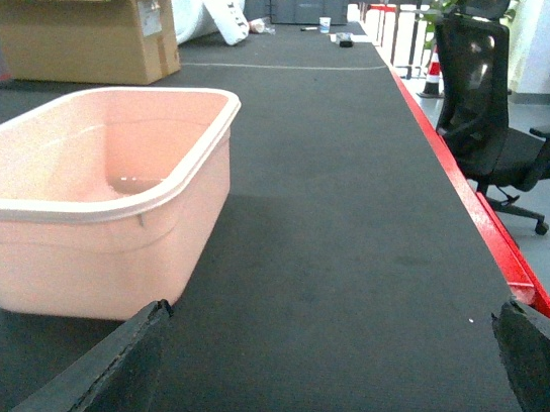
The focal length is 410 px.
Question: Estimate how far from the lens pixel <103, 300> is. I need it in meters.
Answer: 0.359 meters.

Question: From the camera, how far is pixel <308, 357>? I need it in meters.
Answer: 0.356 meters.

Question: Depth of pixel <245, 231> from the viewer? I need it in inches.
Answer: 21.0 inches.

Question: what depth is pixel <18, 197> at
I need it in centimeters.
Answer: 44.5 centimeters.

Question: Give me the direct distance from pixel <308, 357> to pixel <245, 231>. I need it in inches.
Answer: 8.5 inches.

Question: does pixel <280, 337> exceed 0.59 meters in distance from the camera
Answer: No.

